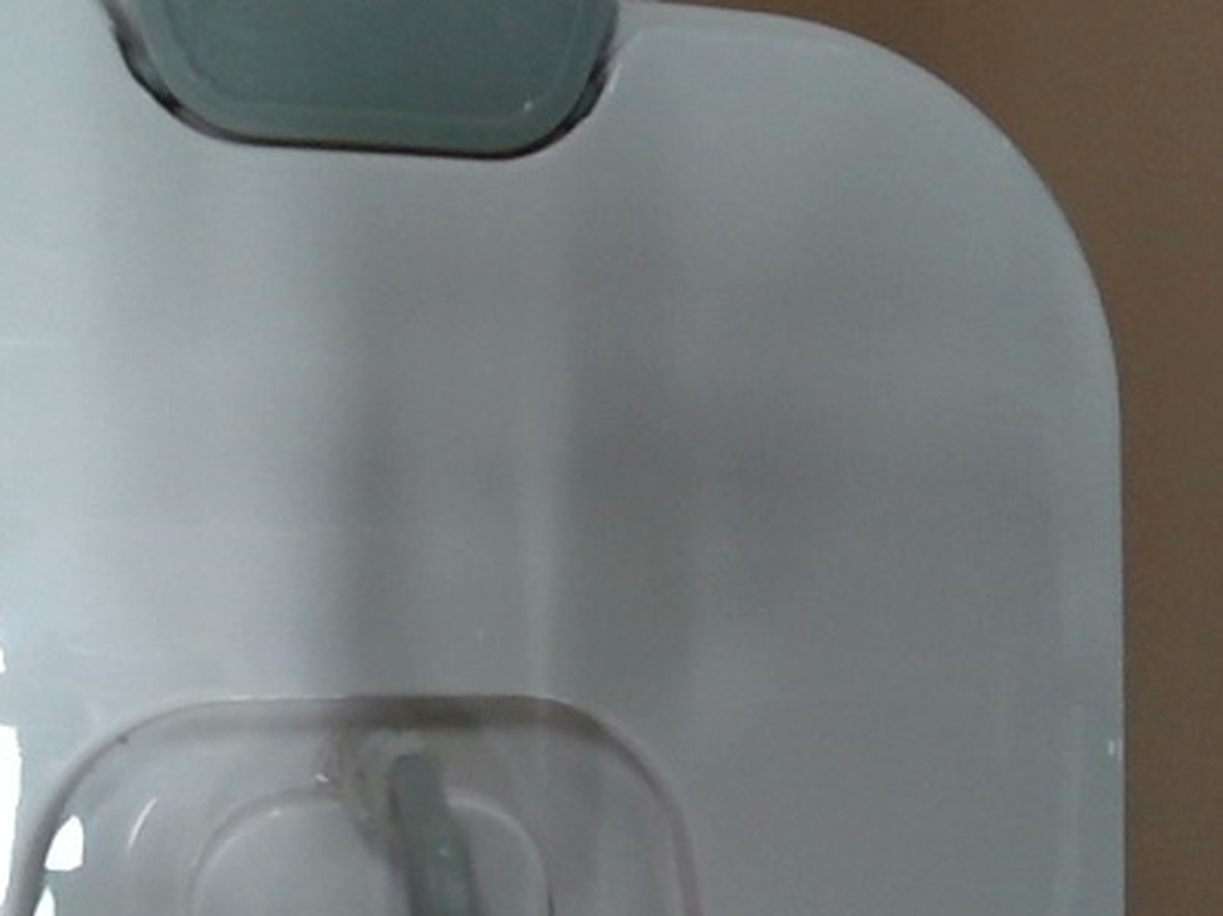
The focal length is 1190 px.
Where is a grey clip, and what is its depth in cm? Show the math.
Position in the image: (292, 29)
Opposite edges: (134, 13), (597, 60)
Size in pixels = sqrt((597 - 134)**2 + (60 - 13)**2) = 465 px
Real size ~ 6.4 cm
Distance = focal length * real size / size in pixels = 1190 * 6.4 / 465 = 16.4 cm
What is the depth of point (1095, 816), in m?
0.190
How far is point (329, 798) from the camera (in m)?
0.171
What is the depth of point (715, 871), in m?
0.178
